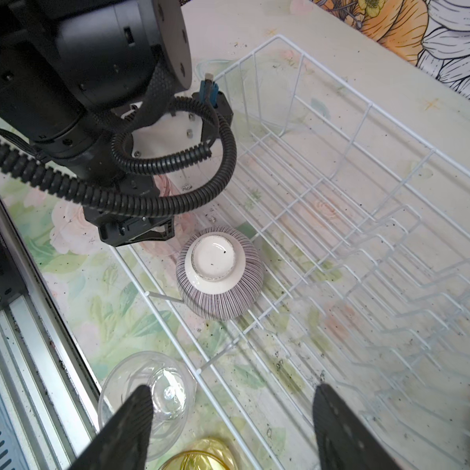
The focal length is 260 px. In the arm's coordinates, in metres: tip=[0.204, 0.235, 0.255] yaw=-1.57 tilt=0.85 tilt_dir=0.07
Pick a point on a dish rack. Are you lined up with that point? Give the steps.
Dish rack: pixel (410, 307)
Going straight down, the gripper lands at: (243, 372)
Gap right in the image ≈ 0.215 m
Gap up in the image ≈ 0.071 m
Image right, in the arm's axes = (cos(yaw), sin(yaw)) = (cos(-1.57), sin(-1.57)) = (0.001, -1.000)
Image up, in the arm's axes = (-sin(yaw), cos(yaw)) = (1.000, 0.001)
Move = gap right · image right + gap up · image up = 0.215 · (0.001, -1.000) + 0.071 · (1.000, 0.001) = (0.071, -0.215) m
Target = tip + move = (0.204, 0.235) + (0.071, -0.215) = (0.275, 0.020) m
Length of the move = √(0.071² + (-0.215)²) = 0.226 m
Lined up (within 0.02 m)? 0.226 ≥ 0.02, so no
